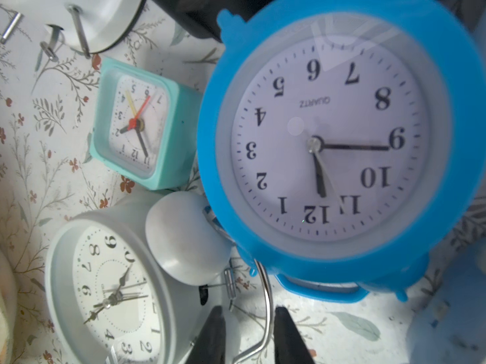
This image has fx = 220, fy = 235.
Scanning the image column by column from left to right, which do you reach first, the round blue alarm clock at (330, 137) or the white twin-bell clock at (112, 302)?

the white twin-bell clock

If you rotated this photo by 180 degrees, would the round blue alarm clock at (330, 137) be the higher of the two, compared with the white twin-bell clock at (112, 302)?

no

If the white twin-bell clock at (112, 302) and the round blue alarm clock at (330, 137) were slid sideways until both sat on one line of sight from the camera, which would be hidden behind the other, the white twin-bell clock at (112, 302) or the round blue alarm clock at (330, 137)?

the white twin-bell clock

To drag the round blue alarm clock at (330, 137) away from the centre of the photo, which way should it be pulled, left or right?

right

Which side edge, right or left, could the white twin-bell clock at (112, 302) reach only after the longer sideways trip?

right

